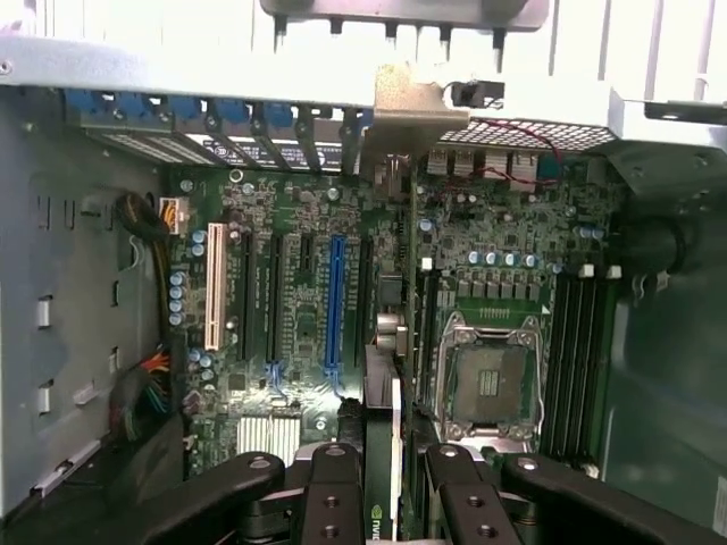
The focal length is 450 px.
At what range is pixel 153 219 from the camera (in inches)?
10.48

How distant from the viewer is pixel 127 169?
0.26 metres

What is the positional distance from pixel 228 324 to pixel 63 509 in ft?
0.47

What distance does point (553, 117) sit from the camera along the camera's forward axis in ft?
0.54

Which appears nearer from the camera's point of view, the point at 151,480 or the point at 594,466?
the point at 151,480

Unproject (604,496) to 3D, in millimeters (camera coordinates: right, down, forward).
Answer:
(48, 43, 87)

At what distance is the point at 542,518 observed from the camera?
95 millimetres

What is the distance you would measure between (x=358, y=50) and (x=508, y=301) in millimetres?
212

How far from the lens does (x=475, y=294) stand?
316mm

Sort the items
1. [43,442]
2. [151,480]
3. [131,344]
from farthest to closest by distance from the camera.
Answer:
1. [131,344]
2. [151,480]
3. [43,442]

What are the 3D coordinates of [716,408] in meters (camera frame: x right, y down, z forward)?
(0.186, 0.069, 0.232)

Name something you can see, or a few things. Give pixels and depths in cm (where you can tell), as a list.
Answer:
- green motherboard [308,308]: 31.6 cm
- gpu [394,427]

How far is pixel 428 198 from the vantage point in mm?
312

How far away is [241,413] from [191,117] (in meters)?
0.21

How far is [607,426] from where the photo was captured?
1.080 feet

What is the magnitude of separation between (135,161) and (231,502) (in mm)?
236

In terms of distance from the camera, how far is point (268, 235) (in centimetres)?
31.0
